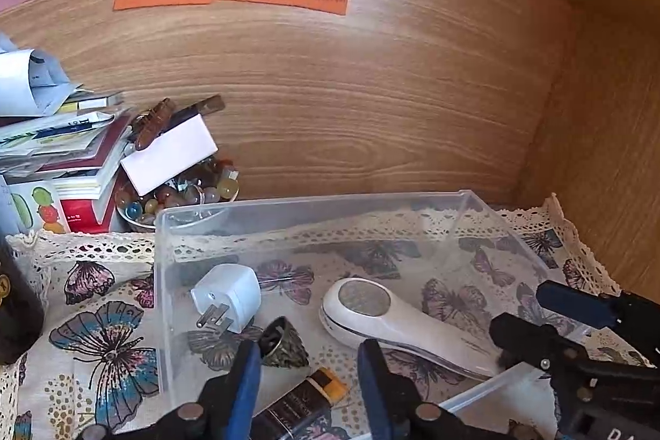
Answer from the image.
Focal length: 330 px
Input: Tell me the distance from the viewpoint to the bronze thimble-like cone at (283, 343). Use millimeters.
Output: 189 mm
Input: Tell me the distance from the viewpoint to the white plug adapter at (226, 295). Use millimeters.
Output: 195 mm
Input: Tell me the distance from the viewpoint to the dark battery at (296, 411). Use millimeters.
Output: 170 mm
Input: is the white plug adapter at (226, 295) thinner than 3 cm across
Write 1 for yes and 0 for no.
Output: 0
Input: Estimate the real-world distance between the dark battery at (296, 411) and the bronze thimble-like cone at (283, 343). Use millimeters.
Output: 41 mm
